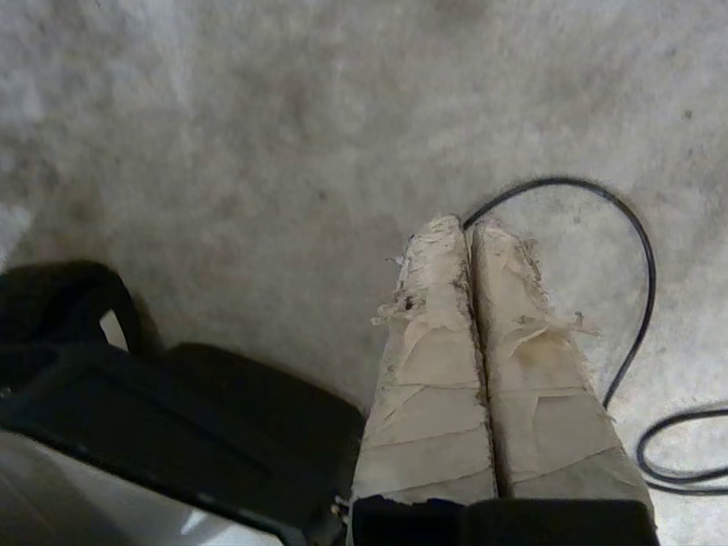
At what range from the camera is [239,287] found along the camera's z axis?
523mm

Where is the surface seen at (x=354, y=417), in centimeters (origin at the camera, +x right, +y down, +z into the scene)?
(-0.8, 14.3, 55.0)

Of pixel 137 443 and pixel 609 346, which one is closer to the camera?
pixel 137 443

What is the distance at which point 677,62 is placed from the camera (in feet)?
1.29

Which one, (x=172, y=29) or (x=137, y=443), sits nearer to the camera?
(x=137, y=443)

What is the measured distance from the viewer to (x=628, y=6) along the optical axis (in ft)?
1.25

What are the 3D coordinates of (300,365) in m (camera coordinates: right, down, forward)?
(-0.061, 0.091, 0.551)

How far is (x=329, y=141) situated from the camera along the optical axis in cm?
45.5

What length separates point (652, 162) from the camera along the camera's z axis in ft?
1.39

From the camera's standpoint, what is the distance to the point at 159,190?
0.49 m

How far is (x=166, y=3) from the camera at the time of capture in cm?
42.8

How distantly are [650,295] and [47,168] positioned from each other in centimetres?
53.9

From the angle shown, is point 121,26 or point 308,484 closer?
point 308,484

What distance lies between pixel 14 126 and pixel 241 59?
0.20 meters

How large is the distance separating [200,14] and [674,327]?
1.585 ft

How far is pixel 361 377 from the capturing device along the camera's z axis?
0.55 m

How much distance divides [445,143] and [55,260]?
0.37 metres

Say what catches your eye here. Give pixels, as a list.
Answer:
- looped black cable [649, 254]
